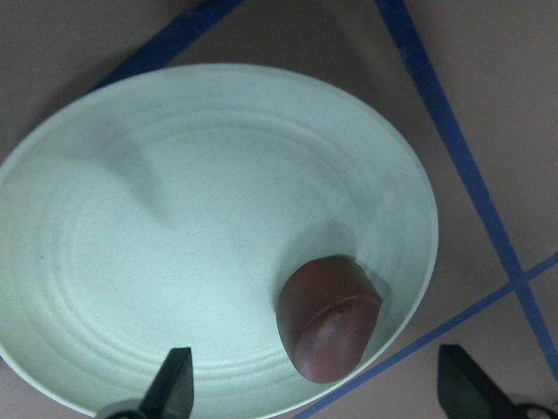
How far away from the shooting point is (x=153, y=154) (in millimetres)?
163

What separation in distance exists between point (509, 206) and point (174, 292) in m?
0.185

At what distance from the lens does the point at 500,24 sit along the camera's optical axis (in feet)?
0.551

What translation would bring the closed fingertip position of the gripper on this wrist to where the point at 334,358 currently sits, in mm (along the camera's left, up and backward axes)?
(-13, -14, -35)

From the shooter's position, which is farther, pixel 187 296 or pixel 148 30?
pixel 187 296

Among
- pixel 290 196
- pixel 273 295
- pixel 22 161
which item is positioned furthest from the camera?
pixel 273 295

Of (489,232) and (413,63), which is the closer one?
(413,63)

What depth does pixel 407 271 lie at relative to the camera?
20.6 centimetres

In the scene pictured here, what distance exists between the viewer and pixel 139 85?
130 mm

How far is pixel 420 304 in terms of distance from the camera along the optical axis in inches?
9.80

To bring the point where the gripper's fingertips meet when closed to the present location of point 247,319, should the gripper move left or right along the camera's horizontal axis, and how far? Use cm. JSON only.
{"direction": "left", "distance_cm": 3.1}

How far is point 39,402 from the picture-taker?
223 millimetres

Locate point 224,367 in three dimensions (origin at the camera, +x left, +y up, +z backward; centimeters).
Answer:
(3.4, -9.2, -23.4)

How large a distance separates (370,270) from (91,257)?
0.139 meters

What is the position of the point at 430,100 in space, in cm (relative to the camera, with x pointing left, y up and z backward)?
(-6.6, 4.8, -18.0)

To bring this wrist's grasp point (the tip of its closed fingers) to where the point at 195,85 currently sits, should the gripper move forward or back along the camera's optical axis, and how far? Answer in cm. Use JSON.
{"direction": "back", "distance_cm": 2.1}

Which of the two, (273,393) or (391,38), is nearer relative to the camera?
(391,38)

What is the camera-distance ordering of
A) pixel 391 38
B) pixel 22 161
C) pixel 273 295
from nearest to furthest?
pixel 22 161, pixel 391 38, pixel 273 295

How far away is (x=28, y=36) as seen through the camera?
135mm

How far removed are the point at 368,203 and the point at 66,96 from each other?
0.136 meters

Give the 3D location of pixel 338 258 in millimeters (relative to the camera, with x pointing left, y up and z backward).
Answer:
(-28, -26, -206)

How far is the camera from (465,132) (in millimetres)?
192

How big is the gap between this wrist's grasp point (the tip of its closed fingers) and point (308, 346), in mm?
28

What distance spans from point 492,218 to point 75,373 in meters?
0.232

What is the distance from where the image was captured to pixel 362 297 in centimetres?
18.3

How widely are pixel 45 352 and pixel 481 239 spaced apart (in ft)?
0.764

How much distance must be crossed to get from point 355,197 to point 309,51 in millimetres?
71
